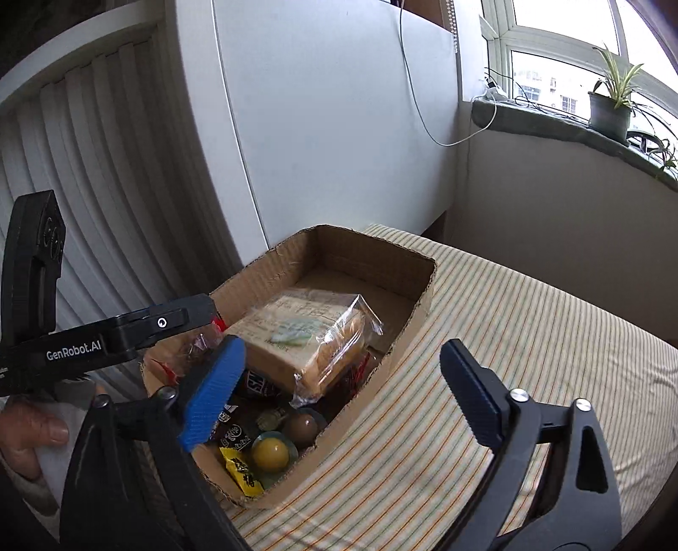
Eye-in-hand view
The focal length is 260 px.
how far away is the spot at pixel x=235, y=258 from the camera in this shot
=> The depth is 10.5 in.
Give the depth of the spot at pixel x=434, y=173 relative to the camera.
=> It's about 22.0 in away.
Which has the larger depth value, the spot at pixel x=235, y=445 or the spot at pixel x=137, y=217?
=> The spot at pixel x=137, y=217, it's more distant.
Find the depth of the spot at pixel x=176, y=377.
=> I'd say 7.6 in.
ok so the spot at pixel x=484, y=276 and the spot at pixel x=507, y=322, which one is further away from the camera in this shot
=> The spot at pixel x=484, y=276 sits farther back.
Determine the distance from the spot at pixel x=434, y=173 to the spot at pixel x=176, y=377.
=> Looks like 24.2 in.
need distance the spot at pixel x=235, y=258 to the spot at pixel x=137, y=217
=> 6.5 in
